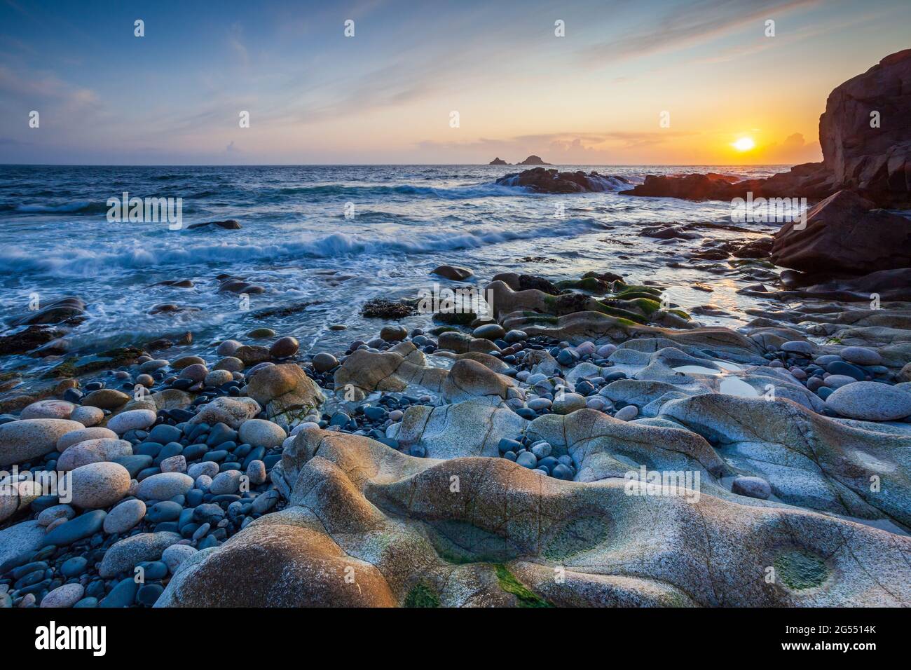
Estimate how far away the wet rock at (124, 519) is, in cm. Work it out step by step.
Endpoints: (103, 531), (145, 503)
True span ≈ 38.1 cm
Apparent span = sqrt((145 - 103)^2 + (531 - 503)^2) = 50 px
Focal length ≈ 440 px
Depth = focal length * true span / apparent span = 440 * 38.1 / 50 = 335.3 cm
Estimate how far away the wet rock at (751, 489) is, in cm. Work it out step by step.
Endpoints: (731, 483), (771, 490)
True span ≈ 29.6 cm
Apparent span = sqrt((771 - 731)^2 + (490 - 483)^2) = 41 px
Depth = focal length * true span / apparent span = 440 * 29.6 / 41 = 317.7 cm
